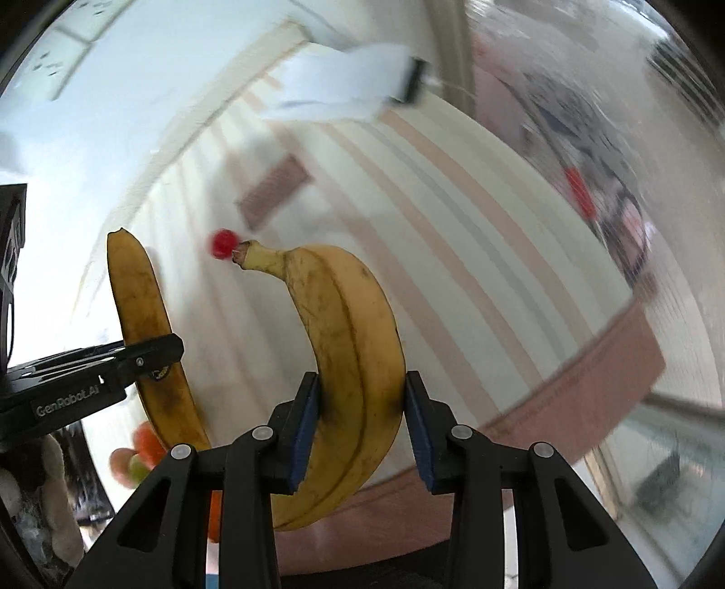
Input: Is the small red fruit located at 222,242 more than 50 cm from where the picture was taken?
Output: nope
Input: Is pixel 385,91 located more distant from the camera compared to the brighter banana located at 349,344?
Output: yep
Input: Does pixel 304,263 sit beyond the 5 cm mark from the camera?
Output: yep
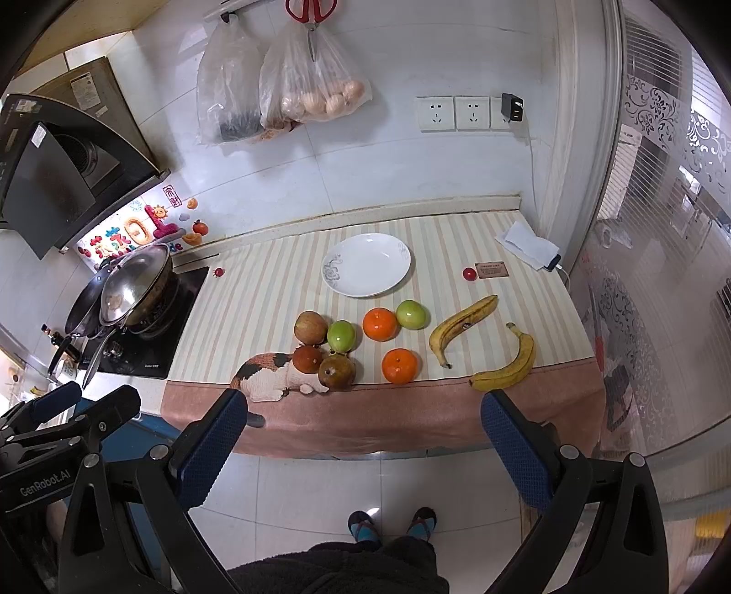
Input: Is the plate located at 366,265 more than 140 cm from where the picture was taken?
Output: nope
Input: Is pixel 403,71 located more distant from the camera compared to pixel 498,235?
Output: nope
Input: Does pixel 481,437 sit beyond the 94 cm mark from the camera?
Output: nope
